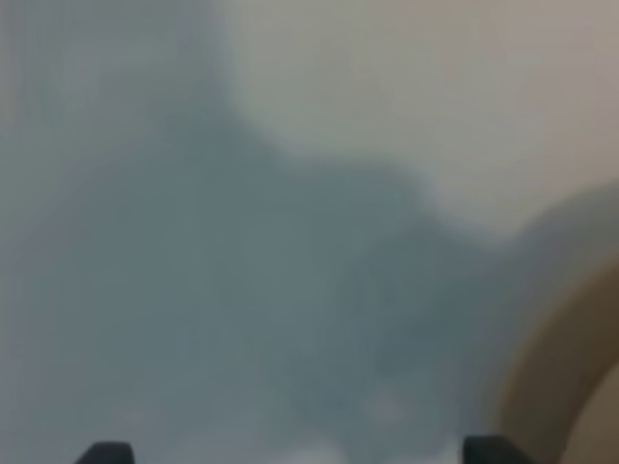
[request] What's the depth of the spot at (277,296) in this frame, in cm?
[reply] 18.4
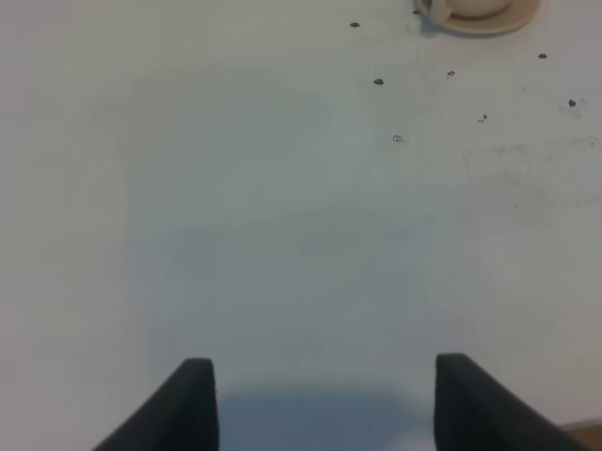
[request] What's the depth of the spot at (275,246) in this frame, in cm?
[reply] 38.5
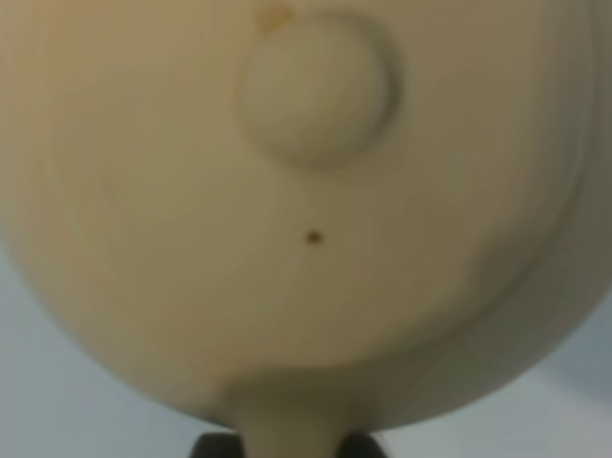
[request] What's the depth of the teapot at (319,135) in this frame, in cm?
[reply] 10.3
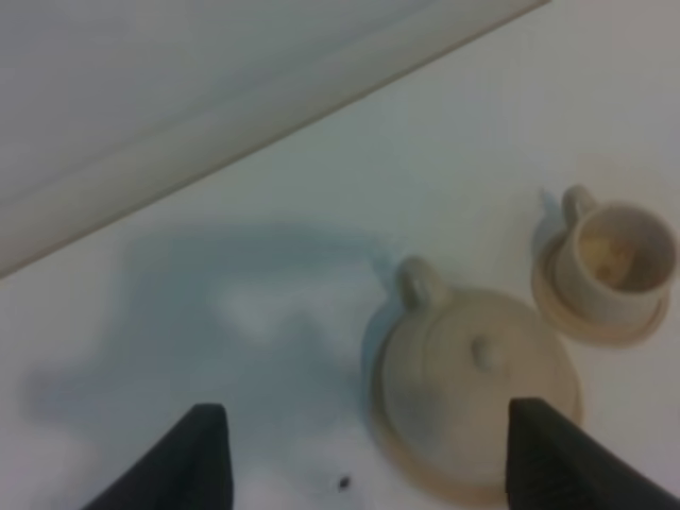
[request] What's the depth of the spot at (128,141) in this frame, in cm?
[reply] 39.3
